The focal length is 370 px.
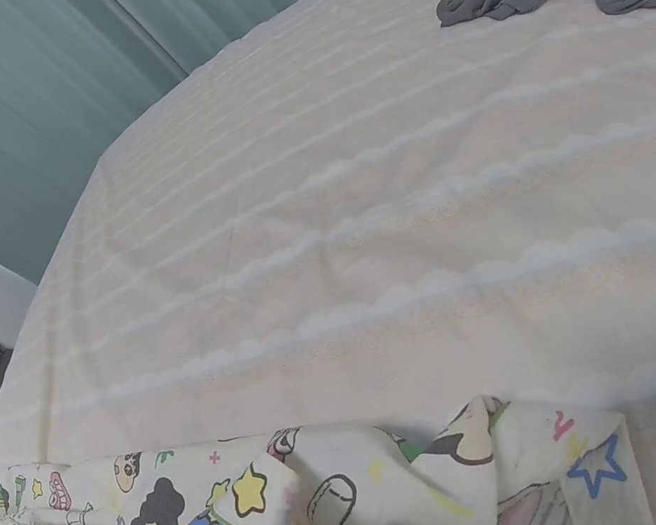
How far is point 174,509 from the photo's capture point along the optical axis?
0.18 metres

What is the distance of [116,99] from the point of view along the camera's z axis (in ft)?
4.46

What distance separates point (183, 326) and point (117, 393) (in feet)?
0.34

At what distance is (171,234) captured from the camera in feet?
1.44

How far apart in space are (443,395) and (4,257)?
2.62m

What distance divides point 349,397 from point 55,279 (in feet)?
2.55

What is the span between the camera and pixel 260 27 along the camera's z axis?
98.3 centimetres

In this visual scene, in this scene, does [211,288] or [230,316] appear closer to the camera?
[230,316]

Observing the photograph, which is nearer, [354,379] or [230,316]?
[354,379]

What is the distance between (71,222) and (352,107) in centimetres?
88.1

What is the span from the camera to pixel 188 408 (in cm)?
24.8

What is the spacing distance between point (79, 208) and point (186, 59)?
0.74 meters

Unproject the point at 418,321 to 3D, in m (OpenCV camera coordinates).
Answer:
(0.050, 0.031, 0.199)

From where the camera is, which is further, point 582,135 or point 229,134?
point 229,134

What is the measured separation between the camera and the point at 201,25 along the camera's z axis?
1.22m

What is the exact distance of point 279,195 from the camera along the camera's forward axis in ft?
1.16

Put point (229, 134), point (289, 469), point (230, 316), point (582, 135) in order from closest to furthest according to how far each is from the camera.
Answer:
point (289, 469) < point (582, 135) < point (230, 316) < point (229, 134)

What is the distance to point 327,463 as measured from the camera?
0.12 metres

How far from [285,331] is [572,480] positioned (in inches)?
7.38

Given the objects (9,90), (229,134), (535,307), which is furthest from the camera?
(9,90)

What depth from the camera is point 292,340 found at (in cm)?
23.6

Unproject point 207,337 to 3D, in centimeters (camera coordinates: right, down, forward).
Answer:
(-9.8, 5.8, 28.4)

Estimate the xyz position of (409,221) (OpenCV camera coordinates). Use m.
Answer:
(0.054, -0.028, 0.248)
